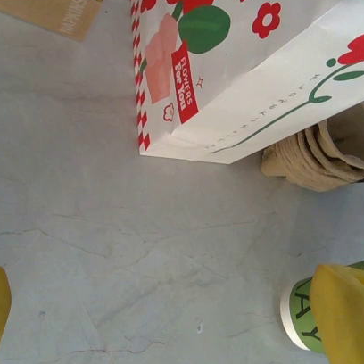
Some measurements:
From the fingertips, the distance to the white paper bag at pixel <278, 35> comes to 16.1 cm.
